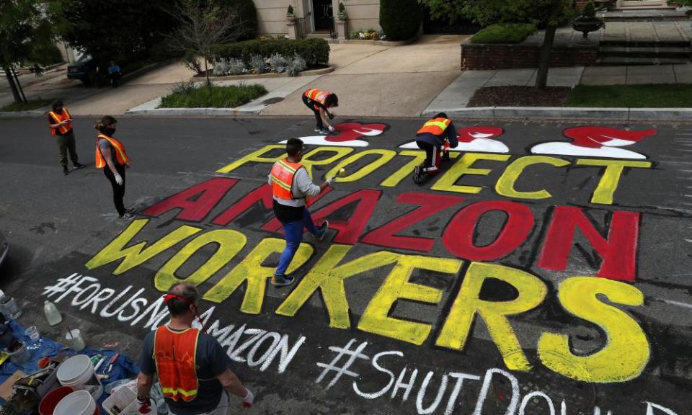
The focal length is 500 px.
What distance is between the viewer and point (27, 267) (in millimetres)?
7430

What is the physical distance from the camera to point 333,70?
1867cm

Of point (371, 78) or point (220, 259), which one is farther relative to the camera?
point (371, 78)

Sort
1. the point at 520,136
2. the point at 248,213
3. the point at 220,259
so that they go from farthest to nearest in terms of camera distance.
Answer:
the point at 520,136, the point at 248,213, the point at 220,259

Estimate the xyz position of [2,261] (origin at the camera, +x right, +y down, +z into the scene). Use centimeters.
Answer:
(-498, 78, 723)

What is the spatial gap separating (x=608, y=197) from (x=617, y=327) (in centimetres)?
304

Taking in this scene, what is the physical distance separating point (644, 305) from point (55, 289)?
717 centimetres

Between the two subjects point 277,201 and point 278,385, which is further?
point 277,201

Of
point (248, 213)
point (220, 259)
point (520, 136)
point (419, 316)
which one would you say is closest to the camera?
point (419, 316)

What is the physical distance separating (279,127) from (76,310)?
7889mm

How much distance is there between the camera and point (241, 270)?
664 cm

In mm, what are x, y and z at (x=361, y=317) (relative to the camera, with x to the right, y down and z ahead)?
(168, 1195, 5418)

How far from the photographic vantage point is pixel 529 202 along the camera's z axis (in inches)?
293

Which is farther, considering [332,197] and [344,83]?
[344,83]

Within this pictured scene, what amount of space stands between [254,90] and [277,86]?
1.16 meters

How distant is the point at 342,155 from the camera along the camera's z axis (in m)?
10.4

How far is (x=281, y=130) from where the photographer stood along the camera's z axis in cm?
1285

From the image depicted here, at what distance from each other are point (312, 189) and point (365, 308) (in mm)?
1483

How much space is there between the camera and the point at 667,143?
29.4 feet

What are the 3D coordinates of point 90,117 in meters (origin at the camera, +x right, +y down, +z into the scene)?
(-9.12, -3.23, 17.78)

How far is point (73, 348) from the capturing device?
5.21 meters

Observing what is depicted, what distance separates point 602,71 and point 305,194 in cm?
1146

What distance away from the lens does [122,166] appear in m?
8.36
